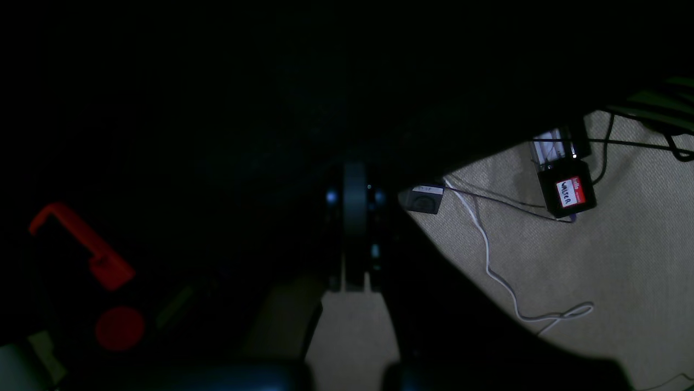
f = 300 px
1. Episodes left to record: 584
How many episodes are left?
584 episodes
2. At what distance from the camera does point <453, 108> appear? A rough figure will do.
~0.11 m.
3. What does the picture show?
A dim wrist-camera view shows a large dark shape over a greyish surface, with red parts at the left and small black boxes and thin cables at the right.
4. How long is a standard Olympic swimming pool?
50 metres
5. Kindly provide the distance between point <279, 165> and the red clamp at <111, 271>. A rough figure will do.
~0.12 m.
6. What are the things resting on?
They are on a plain greyish-beige surface with a fabric-like texture.
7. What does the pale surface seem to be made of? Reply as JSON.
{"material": "fabric"}
